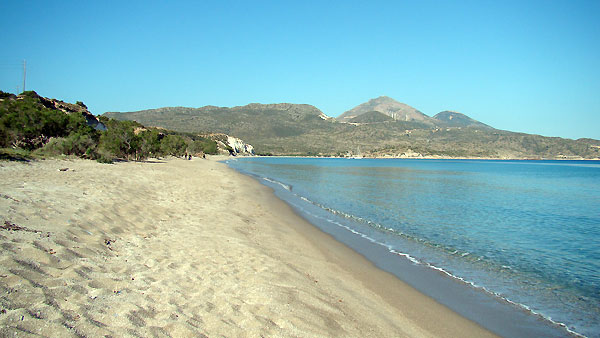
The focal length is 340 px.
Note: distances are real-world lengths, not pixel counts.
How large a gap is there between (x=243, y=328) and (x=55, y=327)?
2.09 meters

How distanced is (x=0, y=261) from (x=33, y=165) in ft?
50.7

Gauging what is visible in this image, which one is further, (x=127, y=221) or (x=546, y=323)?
(x=127, y=221)

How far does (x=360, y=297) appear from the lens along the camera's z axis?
22.3 feet

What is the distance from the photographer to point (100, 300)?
448 centimetres

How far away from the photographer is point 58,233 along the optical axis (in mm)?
6574

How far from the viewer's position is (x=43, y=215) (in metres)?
7.56

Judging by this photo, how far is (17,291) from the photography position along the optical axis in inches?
159

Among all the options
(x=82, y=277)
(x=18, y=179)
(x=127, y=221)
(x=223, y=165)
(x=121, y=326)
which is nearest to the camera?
(x=121, y=326)

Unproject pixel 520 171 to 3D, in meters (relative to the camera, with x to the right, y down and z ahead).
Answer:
(47.29, 0.54, 73.56)

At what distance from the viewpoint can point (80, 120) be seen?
101 feet

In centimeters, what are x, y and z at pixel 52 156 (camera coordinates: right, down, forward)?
(-1678, -85, 2325)

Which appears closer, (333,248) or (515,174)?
(333,248)

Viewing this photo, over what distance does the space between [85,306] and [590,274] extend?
38.0 ft

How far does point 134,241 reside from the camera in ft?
25.7

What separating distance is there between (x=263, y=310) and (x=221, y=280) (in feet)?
4.47

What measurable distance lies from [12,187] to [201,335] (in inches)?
361

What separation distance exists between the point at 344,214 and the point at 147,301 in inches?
523

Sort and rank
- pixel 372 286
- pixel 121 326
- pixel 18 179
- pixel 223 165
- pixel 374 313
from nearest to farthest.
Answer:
pixel 121 326
pixel 374 313
pixel 372 286
pixel 18 179
pixel 223 165

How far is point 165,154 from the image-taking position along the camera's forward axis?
186ft

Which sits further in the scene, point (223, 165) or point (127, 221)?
point (223, 165)

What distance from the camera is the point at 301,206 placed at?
19688 millimetres

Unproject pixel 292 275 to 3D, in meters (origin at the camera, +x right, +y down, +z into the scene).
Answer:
(-0.16, 2.26, 7.28)
